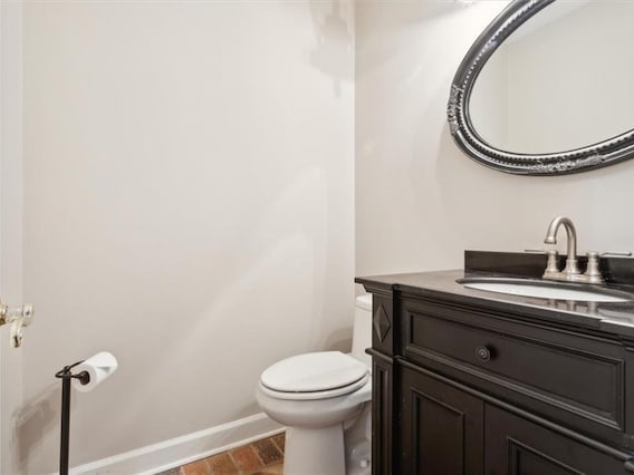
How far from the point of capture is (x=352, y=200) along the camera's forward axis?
2.03m

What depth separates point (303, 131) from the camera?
72.9 inches

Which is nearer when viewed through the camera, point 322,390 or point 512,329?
point 512,329

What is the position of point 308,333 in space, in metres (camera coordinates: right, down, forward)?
(-0.05, 0.54, 1.87)

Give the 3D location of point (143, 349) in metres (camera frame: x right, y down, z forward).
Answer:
(-0.76, 0.49, 1.44)

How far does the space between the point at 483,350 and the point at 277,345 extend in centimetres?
123

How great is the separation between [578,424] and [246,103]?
1695mm

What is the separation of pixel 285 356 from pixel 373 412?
865 mm

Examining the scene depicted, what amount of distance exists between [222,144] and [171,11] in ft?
2.00

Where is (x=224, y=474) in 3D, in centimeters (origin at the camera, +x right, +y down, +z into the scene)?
(-41, 105, 147)

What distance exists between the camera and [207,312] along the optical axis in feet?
5.18

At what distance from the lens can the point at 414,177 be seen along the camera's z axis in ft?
5.38

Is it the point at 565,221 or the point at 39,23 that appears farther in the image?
the point at 39,23

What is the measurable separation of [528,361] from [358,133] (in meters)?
1.60

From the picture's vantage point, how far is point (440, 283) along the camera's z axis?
3.11 ft

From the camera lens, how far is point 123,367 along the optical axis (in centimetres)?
140

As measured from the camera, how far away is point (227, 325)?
1632mm

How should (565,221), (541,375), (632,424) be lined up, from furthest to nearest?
(565,221)
(541,375)
(632,424)

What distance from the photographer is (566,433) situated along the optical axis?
0.61m

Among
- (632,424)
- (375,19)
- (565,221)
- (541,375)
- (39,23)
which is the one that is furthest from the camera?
(375,19)

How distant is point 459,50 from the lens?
4.72 feet

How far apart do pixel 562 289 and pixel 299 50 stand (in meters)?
1.67

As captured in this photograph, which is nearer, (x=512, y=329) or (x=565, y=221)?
(x=512, y=329)
